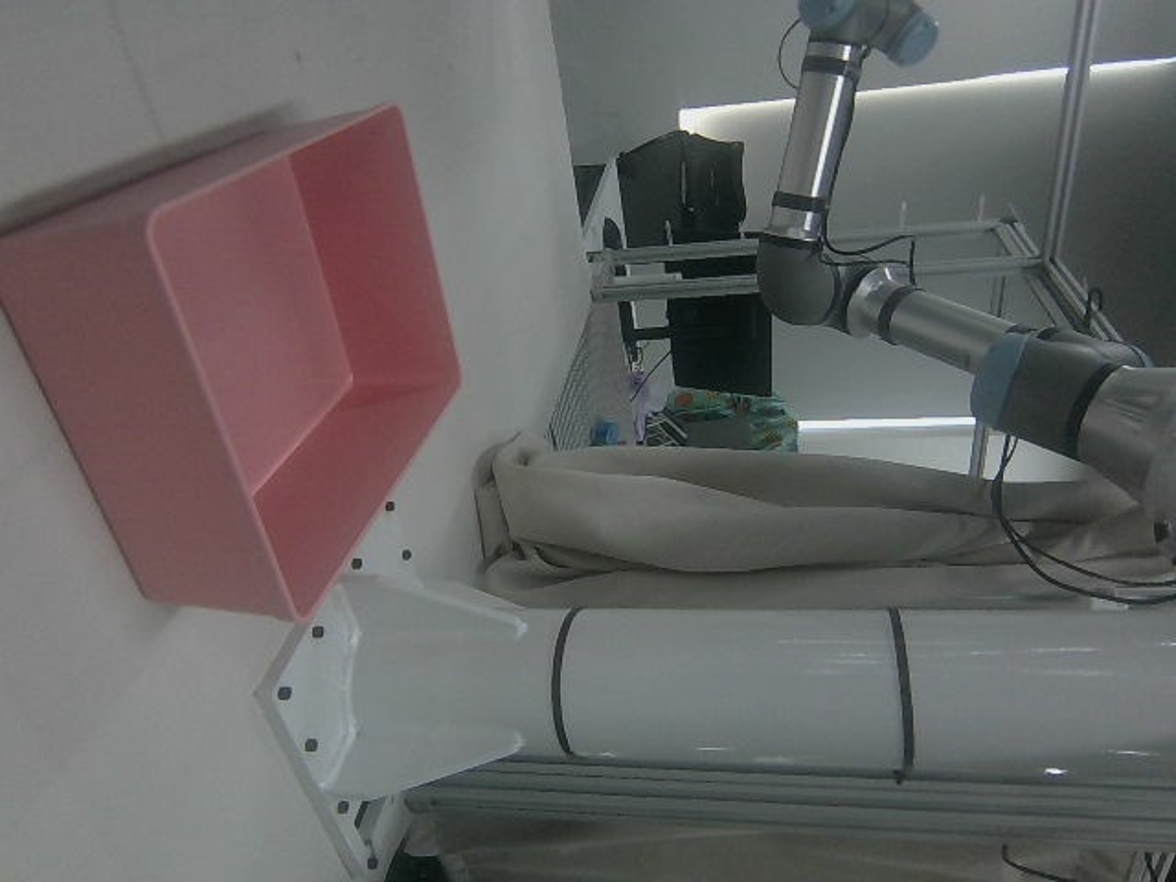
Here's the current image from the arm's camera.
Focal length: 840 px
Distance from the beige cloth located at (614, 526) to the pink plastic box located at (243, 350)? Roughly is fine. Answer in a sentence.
My estimate is 53 cm.
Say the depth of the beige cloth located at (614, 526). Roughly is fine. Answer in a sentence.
It's about 102 cm away.
